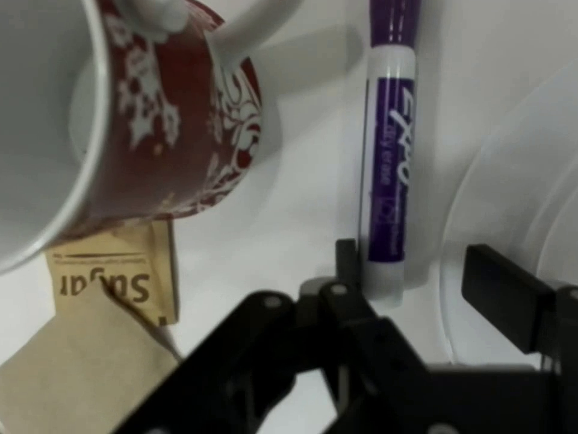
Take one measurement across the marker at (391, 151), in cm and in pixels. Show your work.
Actual size ≈ 1.6 cm
Edges: (364, 150), (411, 152)
Size in the image = √((411 − 364)² + (152 − 150)²) = 47 px
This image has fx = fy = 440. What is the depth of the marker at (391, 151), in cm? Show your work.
Distance = focal length × actual size ÷ size in the image = 440 × 1.6 ÷ 47 = 15.0 cm
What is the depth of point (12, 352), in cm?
22.3
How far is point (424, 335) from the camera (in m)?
0.180
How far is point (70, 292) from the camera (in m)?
0.206
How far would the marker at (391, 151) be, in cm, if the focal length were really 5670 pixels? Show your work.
Distance = focal length × actual size ÷ size in the image = 5670 × 1.6 ÷ 47 = 193.0 cm
